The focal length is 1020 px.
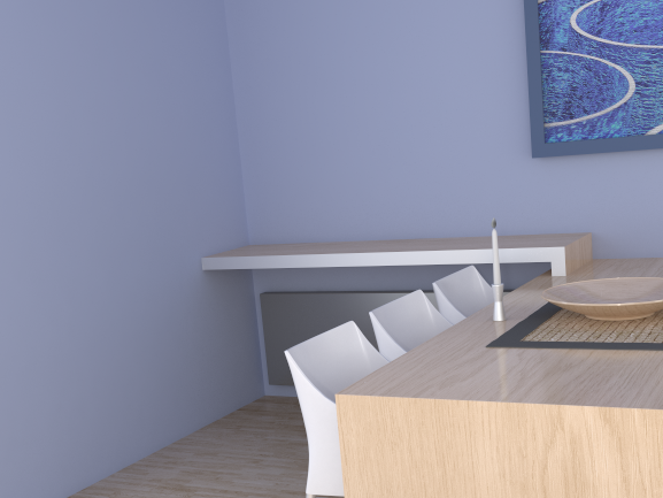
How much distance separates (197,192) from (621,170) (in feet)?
6.60

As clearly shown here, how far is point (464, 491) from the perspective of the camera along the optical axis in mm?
2545

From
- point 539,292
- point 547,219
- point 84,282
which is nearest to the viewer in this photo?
point 539,292

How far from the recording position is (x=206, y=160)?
17.0 ft

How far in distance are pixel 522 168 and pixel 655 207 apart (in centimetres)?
62

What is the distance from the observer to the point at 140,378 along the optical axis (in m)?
4.64

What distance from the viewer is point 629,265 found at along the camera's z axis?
14.5ft

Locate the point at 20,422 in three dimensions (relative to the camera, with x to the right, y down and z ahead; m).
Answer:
(-1.24, 0.69, 3.96)

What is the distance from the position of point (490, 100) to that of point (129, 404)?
2.16 metres

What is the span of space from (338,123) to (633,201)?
4.88ft

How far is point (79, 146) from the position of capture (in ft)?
14.2

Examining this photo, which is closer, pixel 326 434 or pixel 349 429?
pixel 349 429

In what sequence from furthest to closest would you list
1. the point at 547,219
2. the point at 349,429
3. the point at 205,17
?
the point at 205,17
the point at 547,219
the point at 349,429

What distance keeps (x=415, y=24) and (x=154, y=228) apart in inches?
61.3

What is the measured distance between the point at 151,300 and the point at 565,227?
194 centimetres

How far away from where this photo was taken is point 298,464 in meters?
4.36

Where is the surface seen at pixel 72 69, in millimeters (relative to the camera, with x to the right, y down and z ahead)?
(-1091, -753, 4321)

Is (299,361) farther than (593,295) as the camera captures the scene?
No

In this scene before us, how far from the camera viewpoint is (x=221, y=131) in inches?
209

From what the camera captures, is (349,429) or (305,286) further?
(305,286)

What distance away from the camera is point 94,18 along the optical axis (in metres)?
4.46

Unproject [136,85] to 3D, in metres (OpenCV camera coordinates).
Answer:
(-0.89, -0.74, 4.69)

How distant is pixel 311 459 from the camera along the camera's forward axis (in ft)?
9.61
